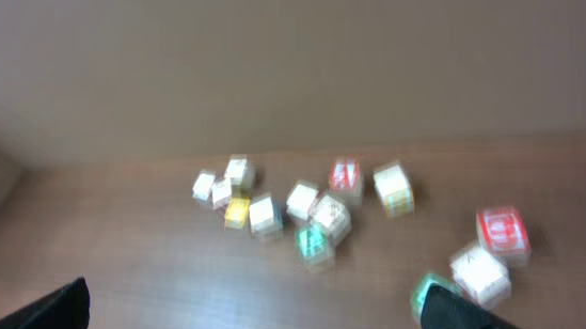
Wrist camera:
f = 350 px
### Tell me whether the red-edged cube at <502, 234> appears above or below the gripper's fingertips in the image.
above

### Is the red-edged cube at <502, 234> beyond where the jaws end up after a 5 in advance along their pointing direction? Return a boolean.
true

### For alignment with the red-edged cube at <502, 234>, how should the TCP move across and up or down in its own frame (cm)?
20.3 cm to the right, then 9.3 cm down

